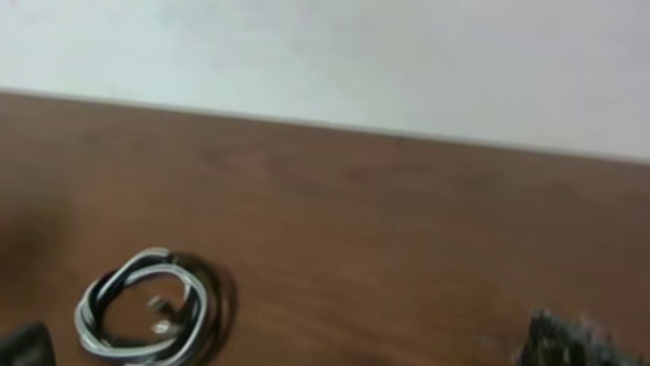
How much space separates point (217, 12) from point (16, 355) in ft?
2.00

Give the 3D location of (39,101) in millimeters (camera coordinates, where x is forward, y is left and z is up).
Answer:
(769, 494, 141)

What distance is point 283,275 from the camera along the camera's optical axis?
44.6cm

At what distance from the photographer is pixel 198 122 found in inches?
27.26

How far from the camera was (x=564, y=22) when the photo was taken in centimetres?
52.8

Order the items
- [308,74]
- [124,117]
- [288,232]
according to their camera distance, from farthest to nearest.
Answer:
[124,117] > [308,74] > [288,232]

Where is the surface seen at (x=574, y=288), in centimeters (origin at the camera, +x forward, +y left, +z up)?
(43.4, -21.9, -9.4)

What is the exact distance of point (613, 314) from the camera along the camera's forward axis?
411 millimetres

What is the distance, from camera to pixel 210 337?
376 millimetres

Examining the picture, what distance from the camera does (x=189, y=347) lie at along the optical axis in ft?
1.18

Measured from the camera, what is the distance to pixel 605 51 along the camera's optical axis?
21.08 inches

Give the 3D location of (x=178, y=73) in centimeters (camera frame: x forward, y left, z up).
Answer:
(68.8, 22.0, 16.4)

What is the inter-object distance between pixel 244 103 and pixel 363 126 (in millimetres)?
177

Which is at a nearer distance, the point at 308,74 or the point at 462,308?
the point at 462,308

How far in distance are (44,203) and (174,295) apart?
245 millimetres

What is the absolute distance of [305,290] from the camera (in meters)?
0.43

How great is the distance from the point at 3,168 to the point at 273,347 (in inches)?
19.03

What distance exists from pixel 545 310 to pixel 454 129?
28.1cm

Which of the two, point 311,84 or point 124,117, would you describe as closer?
point 311,84

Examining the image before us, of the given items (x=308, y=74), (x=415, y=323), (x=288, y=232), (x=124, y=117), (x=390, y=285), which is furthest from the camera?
(x=124, y=117)

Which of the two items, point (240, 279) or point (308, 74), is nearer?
point (240, 279)

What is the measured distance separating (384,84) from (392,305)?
309 millimetres

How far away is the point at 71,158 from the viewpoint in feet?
2.04
